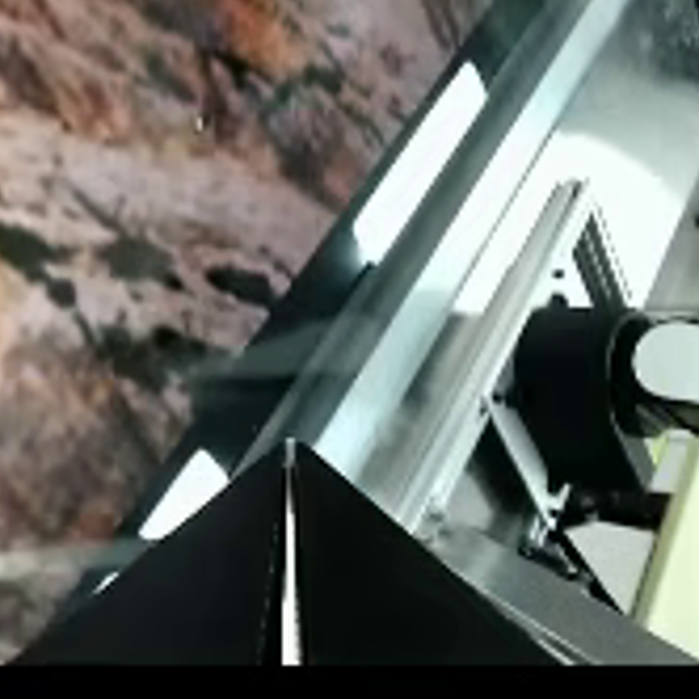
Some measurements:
Is pixel [200, 94] at less than 30 cm from the camera? (Y/N)
=> N.
How far off is pixel [658, 448] from whoever took this picture in cm?
=> About 78 cm.
Which is the closer of the two, pixel [157, 90] or pixel [360, 385]?
=> Pixel [157, 90].
